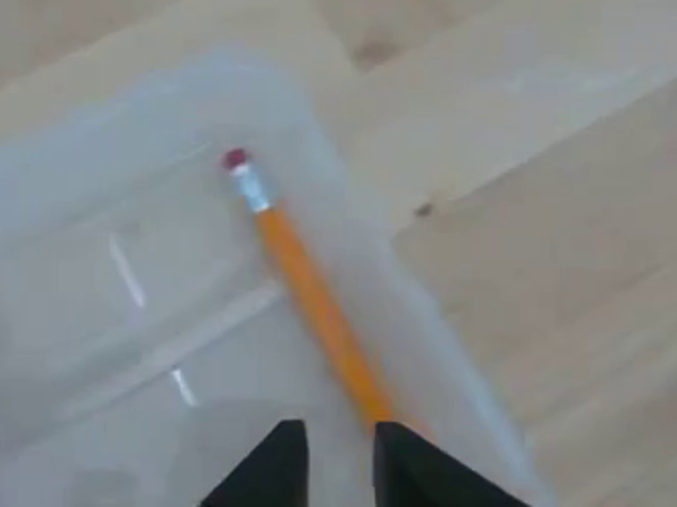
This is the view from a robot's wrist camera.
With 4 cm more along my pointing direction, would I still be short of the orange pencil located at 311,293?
yes
